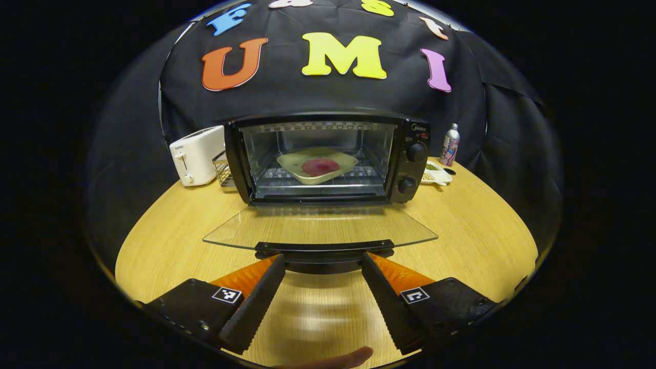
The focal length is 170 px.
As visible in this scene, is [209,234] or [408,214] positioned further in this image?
[408,214]

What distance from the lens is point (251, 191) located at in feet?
0.928

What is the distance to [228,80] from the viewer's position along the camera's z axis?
0.412 meters

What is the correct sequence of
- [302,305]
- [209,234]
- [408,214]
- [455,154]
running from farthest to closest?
[455,154], [408,214], [209,234], [302,305]

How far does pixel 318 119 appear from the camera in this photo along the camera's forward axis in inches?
8.11

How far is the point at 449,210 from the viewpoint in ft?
0.957

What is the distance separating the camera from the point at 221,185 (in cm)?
34.7

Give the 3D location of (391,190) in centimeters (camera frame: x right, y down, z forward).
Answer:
(11.7, 0.6, 27.6)

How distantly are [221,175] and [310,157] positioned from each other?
233 millimetres

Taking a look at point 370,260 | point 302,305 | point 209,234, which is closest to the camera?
point 370,260

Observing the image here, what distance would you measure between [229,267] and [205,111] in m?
0.659

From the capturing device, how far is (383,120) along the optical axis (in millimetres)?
207

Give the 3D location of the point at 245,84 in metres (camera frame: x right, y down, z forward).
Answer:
(-0.302, -0.441, 0.440)

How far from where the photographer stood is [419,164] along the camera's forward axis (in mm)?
241

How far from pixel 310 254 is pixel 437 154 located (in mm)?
808

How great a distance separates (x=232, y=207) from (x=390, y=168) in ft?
1.060

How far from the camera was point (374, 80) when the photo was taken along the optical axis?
0.471 m

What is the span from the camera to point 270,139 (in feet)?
1.190

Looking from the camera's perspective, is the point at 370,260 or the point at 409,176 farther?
the point at 409,176

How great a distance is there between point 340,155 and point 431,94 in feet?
1.898

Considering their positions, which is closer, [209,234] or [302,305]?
[302,305]

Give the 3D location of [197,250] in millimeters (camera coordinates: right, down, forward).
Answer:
(-227, 125, 201)

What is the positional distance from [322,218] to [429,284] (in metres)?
0.231
